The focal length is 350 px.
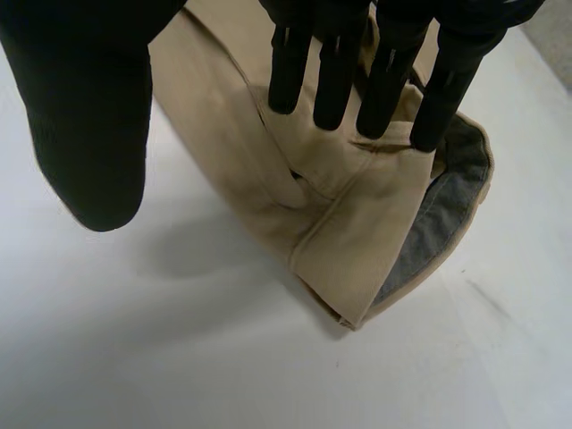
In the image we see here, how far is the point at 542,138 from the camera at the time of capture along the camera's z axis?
42.9cm

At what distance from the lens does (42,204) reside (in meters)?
0.167

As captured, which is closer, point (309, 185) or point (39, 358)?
point (39, 358)

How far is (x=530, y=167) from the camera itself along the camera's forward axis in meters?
0.365

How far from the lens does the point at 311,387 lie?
175mm

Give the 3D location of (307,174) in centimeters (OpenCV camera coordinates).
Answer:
(1.5, -2.3, 22.4)

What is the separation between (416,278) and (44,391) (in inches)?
7.83

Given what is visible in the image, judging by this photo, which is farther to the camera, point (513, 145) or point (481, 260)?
point (513, 145)

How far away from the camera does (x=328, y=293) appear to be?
0.625 ft

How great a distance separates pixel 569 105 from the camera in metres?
0.566

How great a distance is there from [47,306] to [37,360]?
2.2cm

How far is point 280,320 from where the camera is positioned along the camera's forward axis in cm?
18.2

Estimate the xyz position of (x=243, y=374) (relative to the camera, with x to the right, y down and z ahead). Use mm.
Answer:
(-19, 77, 167)

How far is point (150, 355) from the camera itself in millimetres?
158

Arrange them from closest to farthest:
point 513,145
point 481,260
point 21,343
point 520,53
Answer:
1. point 21,343
2. point 481,260
3. point 513,145
4. point 520,53

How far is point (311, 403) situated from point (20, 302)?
0.140 metres

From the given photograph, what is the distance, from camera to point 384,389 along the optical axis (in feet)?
0.612

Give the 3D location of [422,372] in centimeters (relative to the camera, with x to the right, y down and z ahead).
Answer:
(7.9, 9.1, 19.7)

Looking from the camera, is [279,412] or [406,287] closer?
[279,412]

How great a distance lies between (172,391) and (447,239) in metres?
0.193

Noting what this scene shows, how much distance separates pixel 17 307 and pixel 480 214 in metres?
0.304

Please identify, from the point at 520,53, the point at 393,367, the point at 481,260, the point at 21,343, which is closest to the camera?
the point at 21,343

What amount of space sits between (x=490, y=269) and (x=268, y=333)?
17.7 cm
